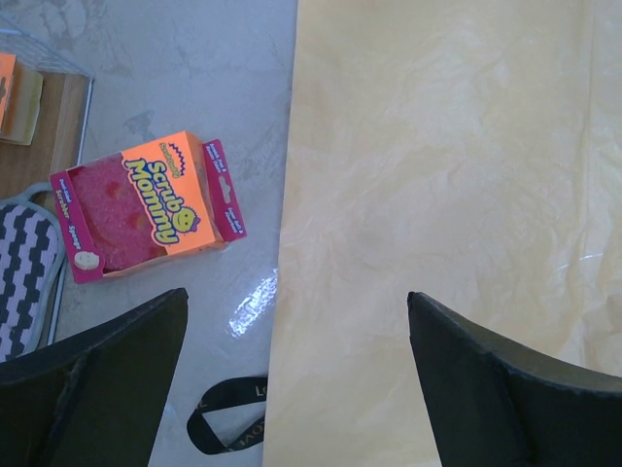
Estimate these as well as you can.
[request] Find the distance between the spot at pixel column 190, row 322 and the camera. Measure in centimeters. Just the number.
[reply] 36.2
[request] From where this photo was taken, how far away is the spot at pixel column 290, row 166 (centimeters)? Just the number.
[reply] 36.3
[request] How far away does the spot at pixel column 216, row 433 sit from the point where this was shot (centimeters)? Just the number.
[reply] 35.2
